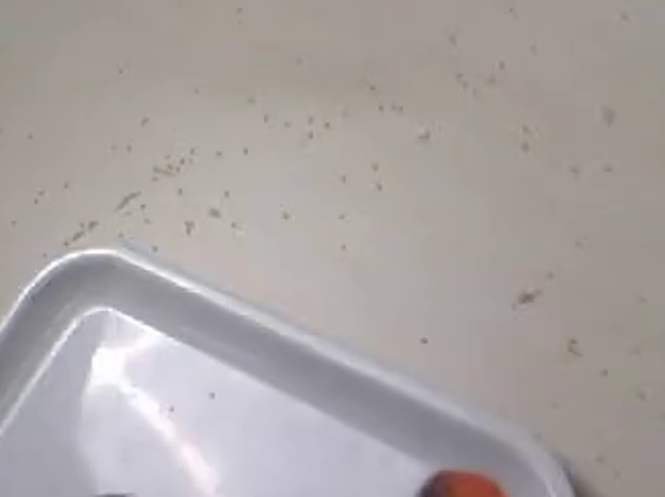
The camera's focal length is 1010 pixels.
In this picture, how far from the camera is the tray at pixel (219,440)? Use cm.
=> 29.6 cm
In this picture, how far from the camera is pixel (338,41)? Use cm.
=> 35.5 cm
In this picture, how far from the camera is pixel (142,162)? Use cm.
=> 36.1 cm
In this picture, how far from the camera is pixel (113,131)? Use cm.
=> 37.3 cm
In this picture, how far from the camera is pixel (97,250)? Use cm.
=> 33.9 cm
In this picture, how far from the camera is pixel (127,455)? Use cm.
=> 30.4 cm
